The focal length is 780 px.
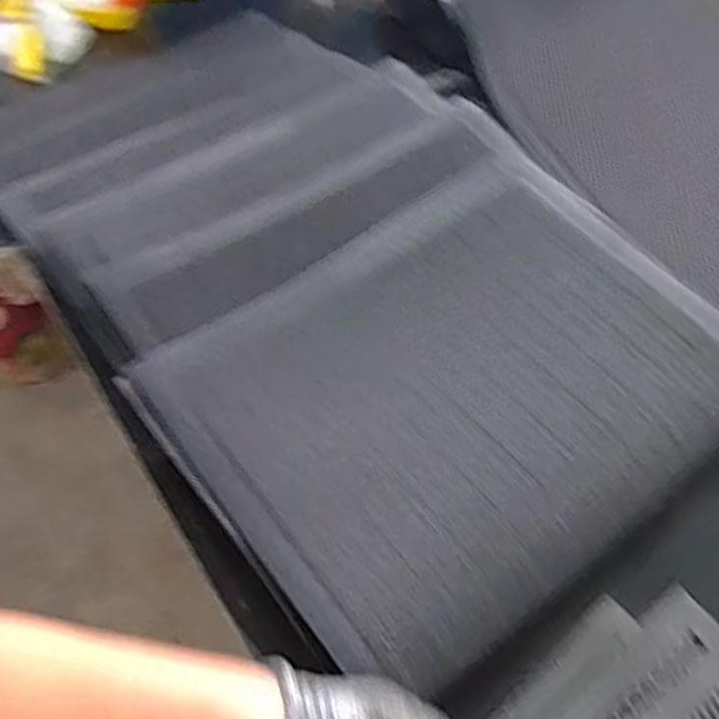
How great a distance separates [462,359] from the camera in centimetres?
70.5

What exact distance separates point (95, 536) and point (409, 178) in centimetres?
119.1

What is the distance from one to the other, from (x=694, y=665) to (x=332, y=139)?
0.625 metres

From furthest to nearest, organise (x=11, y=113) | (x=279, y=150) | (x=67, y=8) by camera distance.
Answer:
(x=67, y=8) → (x=11, y=113) → (x=279, y=150)

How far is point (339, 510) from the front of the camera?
627 mm

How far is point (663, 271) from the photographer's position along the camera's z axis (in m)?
0.792

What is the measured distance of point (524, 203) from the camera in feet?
2.639

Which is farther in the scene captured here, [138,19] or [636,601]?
[138,19]

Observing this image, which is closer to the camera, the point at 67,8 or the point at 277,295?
the point at 277,295

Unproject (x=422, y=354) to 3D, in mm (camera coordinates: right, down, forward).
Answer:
(58, -5, 710)

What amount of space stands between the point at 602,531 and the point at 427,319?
0.796 feet

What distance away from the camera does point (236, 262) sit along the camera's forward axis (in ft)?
2.516

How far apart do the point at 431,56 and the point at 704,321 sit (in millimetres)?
563

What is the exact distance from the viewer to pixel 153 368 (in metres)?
0.690

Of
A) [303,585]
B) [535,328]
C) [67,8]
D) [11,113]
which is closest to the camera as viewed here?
[303,585]

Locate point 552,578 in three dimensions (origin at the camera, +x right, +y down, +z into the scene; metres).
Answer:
(0.152, 0.171, 0.614)

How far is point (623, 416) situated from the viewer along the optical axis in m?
0.671

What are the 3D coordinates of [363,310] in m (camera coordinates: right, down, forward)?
(0.004, -0.047, 0.744)

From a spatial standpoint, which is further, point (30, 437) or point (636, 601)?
point (30, 437)

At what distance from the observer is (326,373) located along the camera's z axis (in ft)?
2.318

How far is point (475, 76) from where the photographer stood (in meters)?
1.005

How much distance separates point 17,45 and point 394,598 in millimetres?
960

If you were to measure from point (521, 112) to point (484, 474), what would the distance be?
54.6 centimetres
